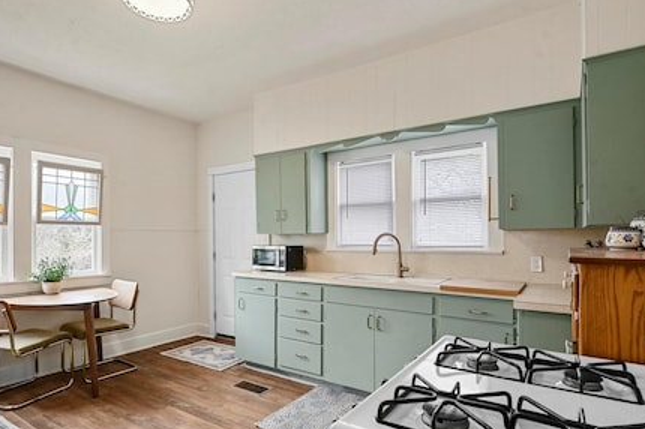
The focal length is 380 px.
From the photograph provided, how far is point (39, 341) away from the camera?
285cm

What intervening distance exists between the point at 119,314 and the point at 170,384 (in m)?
1.33

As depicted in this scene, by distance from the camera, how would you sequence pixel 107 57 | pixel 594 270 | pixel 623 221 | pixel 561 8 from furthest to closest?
pixel 107 57
pixel 561 8
pixel 623 221
pixel 594 270

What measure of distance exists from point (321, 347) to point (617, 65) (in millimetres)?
2681

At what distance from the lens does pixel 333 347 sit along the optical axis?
10.2 ft

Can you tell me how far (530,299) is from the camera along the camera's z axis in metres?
2.28

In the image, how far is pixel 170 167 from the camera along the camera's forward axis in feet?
15.6

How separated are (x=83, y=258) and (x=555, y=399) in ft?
14.2

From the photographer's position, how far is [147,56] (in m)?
3.22

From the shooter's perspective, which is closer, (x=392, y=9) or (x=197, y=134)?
(x=392, y=9)

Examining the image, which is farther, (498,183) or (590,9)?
(498,183)

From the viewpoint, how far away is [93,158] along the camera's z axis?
12.9ft

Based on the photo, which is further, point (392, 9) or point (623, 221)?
point (392, 9)

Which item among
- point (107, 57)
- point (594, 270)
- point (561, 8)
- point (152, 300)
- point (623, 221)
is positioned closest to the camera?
point (594, 270)

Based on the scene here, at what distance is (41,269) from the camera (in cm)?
342

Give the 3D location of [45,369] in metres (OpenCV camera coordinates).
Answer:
(-2.62, 1.47, 3.37)

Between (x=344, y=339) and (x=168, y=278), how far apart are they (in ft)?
8.66

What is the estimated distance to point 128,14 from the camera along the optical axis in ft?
8.66

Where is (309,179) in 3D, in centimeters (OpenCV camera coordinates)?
(-14, -33, 373)

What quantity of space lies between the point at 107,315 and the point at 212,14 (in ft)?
10.2

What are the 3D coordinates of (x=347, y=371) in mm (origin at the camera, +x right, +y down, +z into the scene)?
(197, 1299, 3036)

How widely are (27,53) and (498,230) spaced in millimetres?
4099

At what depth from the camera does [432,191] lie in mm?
3390
